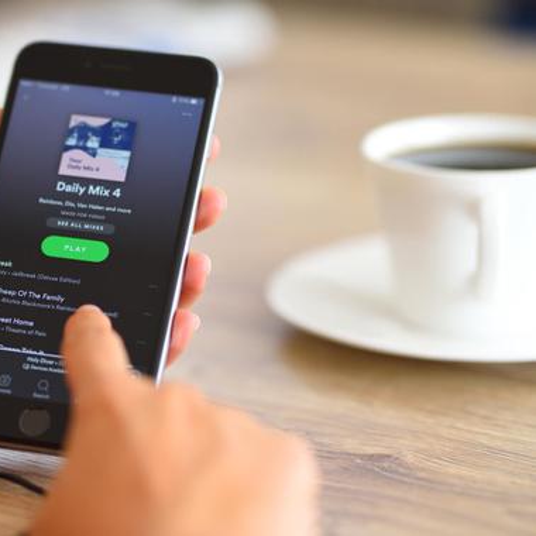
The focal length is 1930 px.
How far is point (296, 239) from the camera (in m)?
0.91
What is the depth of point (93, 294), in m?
0.69
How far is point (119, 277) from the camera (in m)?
0.69
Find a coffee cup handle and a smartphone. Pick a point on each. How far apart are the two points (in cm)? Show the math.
Coffee cup handle: pixel (488, 246), depth ≈ 72.5 cm
Smartphone: pixel (72, 232), depth ≈ 70.6 cm
Difference across the image ≈ 15.7 cm
Depth difference = 72.5 - 70.6 = 1.9 cm
Distance = √(difference across the image² + depth difference²) = √(15.7² + 1.9²) = 15.8 cm
